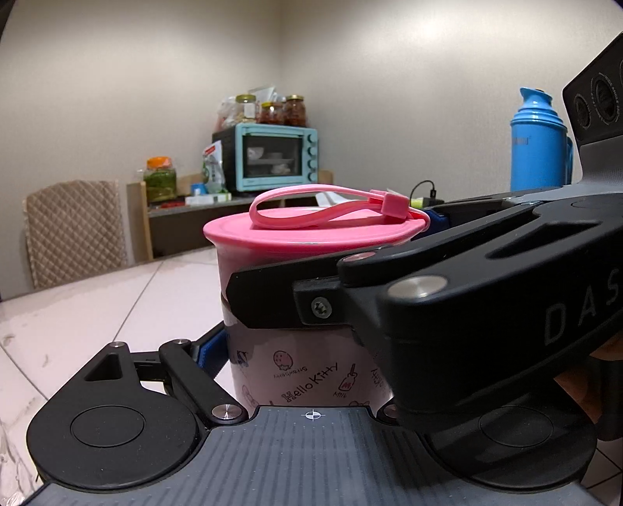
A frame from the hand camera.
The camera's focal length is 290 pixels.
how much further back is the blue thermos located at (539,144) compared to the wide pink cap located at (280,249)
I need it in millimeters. The gap is 270 millimetres.
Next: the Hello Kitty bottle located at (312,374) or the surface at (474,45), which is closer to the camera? The Hello Kitty bottle located at (312,374) is closer.
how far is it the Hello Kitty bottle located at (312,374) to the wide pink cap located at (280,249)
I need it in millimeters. Around 46 millimetres, point to point.
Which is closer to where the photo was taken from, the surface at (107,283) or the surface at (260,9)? It looks like the surface at (107,283) is nearer.
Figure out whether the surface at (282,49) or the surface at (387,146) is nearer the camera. Pretty sure it's the surface at (387,146).
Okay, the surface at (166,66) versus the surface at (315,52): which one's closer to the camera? The surface at (166,66) is closest.
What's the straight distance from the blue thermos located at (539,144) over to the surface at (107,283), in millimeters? Around 759 millimetres, point to point.
